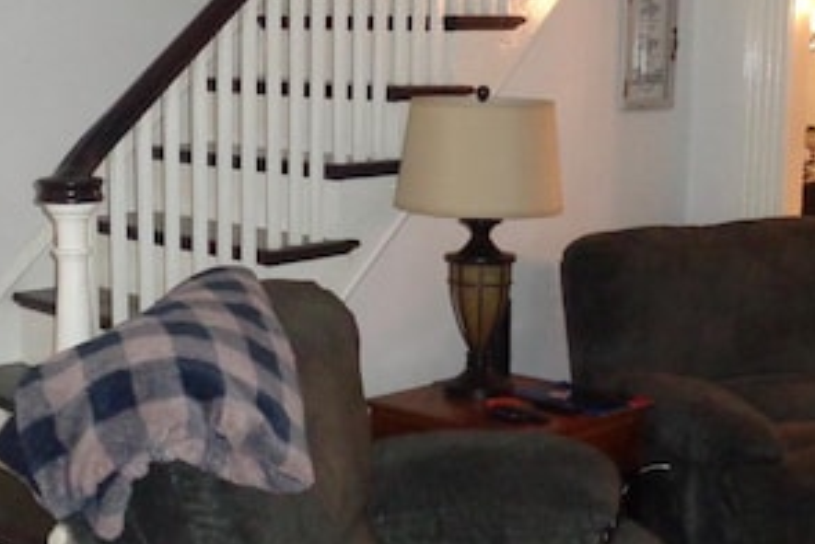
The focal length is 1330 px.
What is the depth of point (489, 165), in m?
3.037
